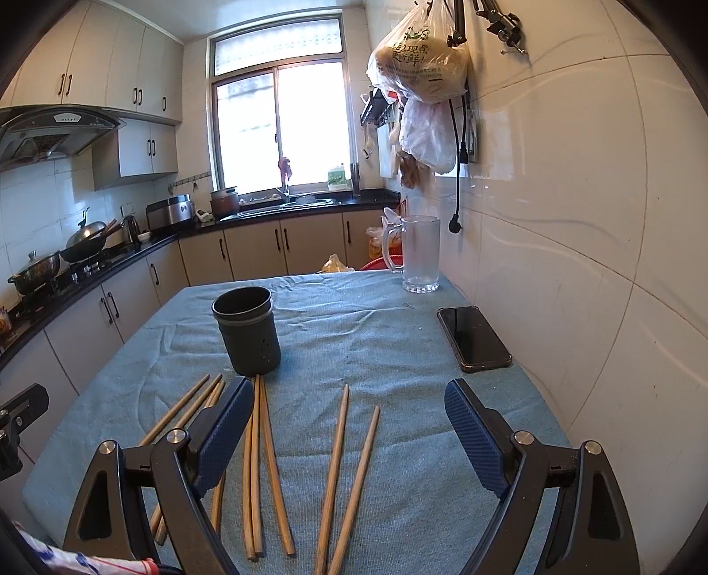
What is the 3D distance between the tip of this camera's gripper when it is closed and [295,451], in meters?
0.16

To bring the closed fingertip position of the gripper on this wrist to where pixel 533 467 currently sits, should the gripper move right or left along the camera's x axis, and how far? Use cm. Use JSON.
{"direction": "right", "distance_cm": 5.1}

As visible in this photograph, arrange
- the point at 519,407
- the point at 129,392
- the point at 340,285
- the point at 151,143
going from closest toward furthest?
1. the point at 519,407
2. the point at 129,392
3. the point at 340,285
4. the point at 151,143

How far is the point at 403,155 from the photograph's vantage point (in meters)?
0.94

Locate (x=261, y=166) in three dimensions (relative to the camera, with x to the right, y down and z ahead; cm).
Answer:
(-70.2, -111.8, 190.3)

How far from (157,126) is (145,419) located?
2.18 meters

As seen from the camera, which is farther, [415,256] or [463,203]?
[463,203]

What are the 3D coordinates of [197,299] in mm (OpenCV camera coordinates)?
(-375, -17, 598)

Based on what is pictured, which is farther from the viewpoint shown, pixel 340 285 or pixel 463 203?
pixel 463 203

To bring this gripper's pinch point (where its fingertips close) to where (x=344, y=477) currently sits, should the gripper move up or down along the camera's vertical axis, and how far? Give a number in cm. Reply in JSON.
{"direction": "down", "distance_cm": 11.9}

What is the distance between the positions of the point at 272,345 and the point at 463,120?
69.2 cm

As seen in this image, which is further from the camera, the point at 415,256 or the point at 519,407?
the point at 415,256

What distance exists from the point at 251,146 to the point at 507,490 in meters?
2.37

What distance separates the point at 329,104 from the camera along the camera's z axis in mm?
1691

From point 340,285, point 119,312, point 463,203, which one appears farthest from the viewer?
point 119,312

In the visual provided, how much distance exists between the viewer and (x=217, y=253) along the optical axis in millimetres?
1553

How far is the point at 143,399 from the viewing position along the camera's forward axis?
0.29 metres

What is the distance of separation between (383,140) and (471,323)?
60.81 inches

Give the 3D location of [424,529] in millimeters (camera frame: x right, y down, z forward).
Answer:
(60, 178, 155)

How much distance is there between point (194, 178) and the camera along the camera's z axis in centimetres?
178.5

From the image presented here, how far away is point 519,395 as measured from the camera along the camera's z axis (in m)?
0.27

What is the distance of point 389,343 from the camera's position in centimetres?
40.0

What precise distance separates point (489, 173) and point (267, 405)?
634 millimetres

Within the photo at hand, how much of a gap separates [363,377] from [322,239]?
1.32m

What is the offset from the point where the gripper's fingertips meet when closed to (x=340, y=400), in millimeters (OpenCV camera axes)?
(-11, 74, 174)

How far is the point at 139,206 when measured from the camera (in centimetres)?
158.4

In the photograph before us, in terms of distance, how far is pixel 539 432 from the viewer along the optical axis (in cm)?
21.6
